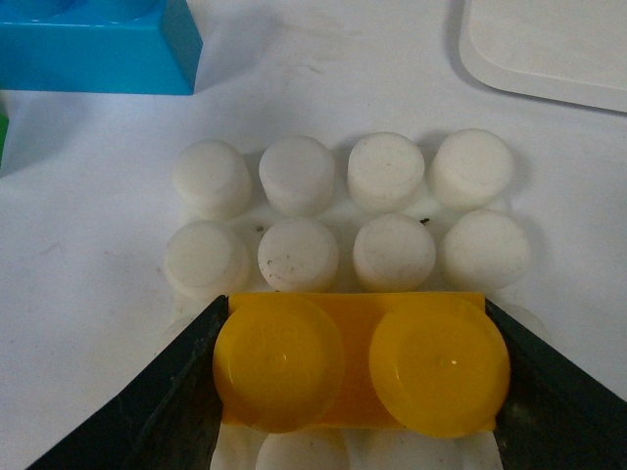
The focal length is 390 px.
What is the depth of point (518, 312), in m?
0.126
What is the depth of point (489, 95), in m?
0.172
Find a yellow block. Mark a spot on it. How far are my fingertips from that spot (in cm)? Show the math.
Where the fingertips would meet: pixel (351, 311), depth: about 10.2 cm
Yellow block: pixel (416, 361), depth: about 7.1 cm
Ahead = object depth - fingertip depth = 7.1 - 10.2 = -3.1 cm
Right of the fingertips: about 0.9 cm
Down from the fingertips: about 0.4 cm
Distance = sqrt(ahead^2 + right^2 + down^2) = sqrt((-3.1)^2 + 0.9^2 + 0.4^2) = 3.3 cm
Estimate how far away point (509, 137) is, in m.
0.164
